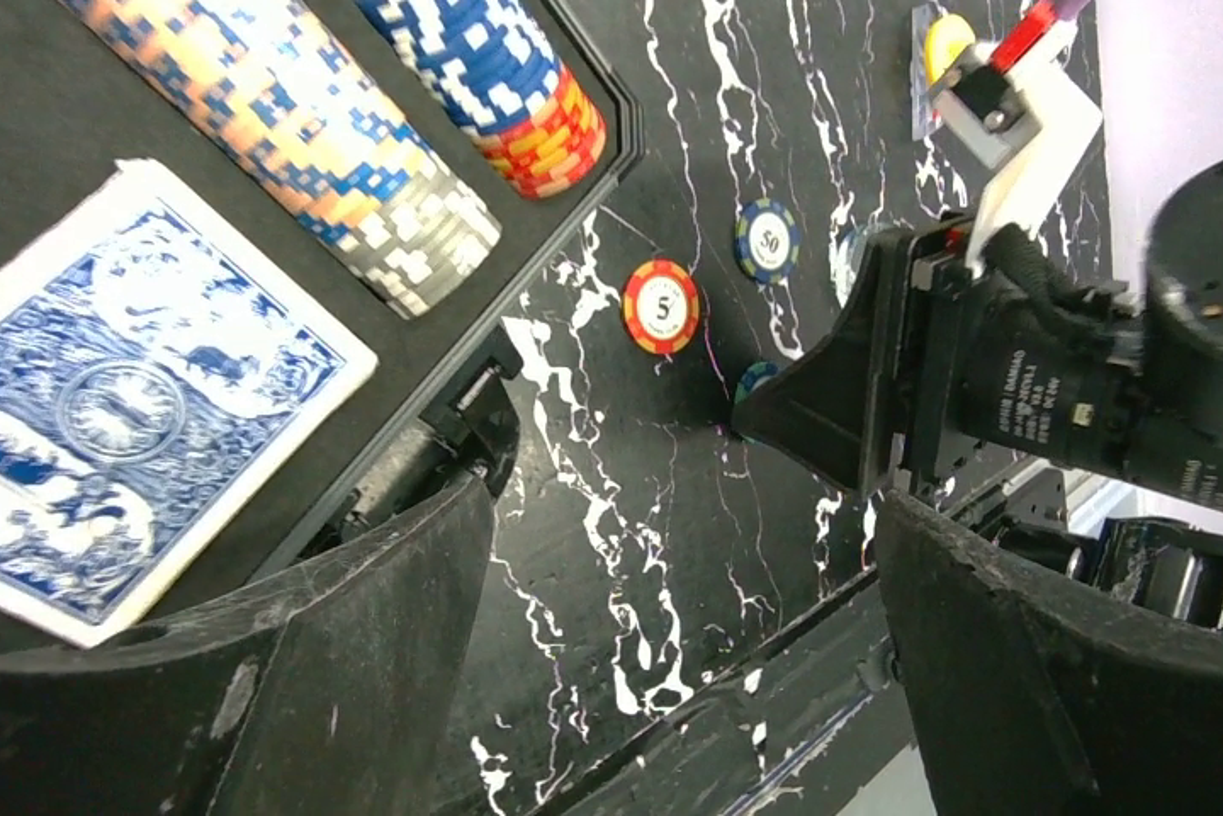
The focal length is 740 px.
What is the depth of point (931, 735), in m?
0.115
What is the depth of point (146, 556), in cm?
16.3
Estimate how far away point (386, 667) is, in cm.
10.1
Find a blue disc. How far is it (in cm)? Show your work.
Position in the image: (768, 233)
Edge pixels: (763, 283), (771, 200)
Apparent size = sqrt((771 - 763)^2 + (283 - 200)^2) = 83 px
Real size ≈ 4.0 cm
Distance = focal length * real size / apparent size = 740 * 4.0 / 83 = 35.7 cm
